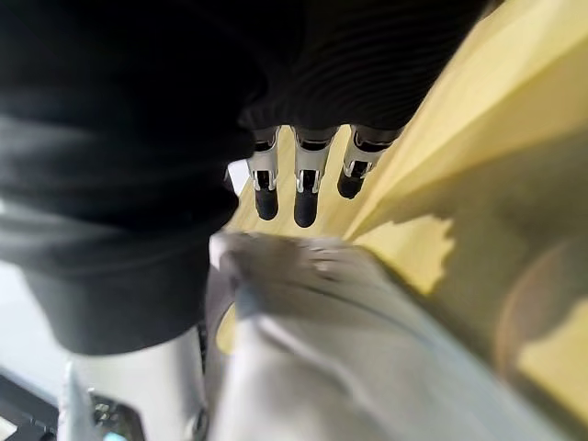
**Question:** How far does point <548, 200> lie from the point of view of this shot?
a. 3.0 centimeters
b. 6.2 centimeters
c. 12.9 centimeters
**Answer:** b

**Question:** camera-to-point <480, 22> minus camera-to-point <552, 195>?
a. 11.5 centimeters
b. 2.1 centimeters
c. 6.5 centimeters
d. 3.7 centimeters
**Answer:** d

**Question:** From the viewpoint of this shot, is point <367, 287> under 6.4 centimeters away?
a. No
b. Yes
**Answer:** a

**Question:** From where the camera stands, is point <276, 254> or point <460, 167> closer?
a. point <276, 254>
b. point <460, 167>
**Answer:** b

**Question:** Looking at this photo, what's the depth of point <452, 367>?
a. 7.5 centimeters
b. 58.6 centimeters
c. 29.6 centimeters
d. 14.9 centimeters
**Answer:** a

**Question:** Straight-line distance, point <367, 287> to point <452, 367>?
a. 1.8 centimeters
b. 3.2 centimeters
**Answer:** b

